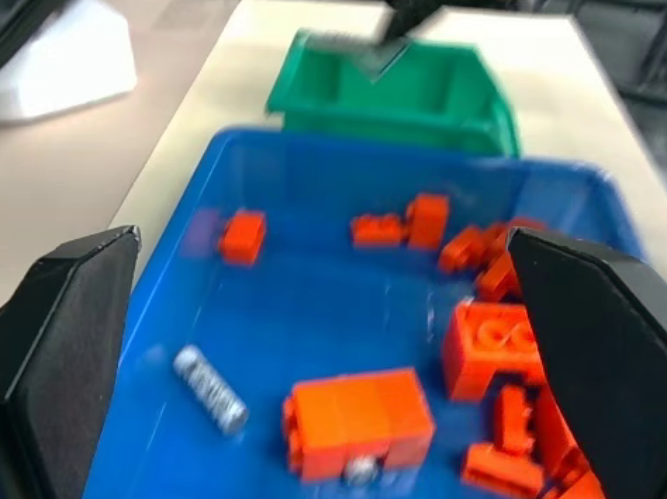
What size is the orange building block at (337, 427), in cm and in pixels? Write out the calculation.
True size ≈ 6.0 cm
Opposite edges: (284, 435), (429, 414)
Size in the image = √((429 − 284)² + (435 − 414)²) = 147 px
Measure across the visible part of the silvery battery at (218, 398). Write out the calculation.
True size ≈ 4.6 cm
Opposite edges: (181, 350), (241, 427)
Size in the image = √((241 − 181)² + (427 − 350)²) = 98 px
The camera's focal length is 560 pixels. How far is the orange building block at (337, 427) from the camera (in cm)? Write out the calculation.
Depth = focal length × true size ÷ size in the image = 560 × 6.0 ÷ 147 = 22.9 cm
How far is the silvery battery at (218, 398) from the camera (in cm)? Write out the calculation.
Depth = focal length × true size ÷ size in the image = 560 × 4.6 ÷ 98 = 26.3 cm
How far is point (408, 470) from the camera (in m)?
0.24
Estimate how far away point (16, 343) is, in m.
0.06
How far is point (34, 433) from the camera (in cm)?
6.3
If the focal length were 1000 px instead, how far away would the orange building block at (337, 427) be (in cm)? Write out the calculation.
Depth = focal length × true size ÷ size in the image = 1000 × 6.0 ÷ 147 = 40.8 cm
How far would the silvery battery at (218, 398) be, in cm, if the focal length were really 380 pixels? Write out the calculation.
Depth = focal length × true size ÷ size in the image = 380 × 4.6 ÷ 98 = 17.8 cm
